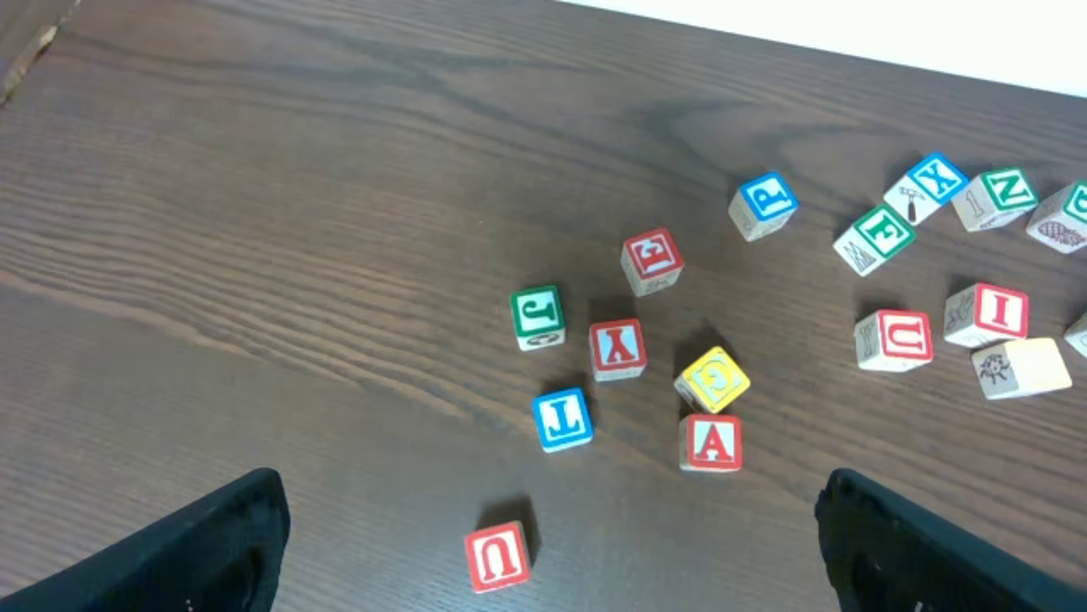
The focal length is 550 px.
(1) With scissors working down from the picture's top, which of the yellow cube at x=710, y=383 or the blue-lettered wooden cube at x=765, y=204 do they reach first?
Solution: the blue-lettered wooden cube
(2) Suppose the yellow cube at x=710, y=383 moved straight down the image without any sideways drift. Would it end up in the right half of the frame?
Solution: yes
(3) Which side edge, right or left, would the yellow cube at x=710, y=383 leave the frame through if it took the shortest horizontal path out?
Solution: right
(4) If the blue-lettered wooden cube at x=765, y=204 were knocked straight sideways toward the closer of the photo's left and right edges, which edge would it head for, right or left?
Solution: right
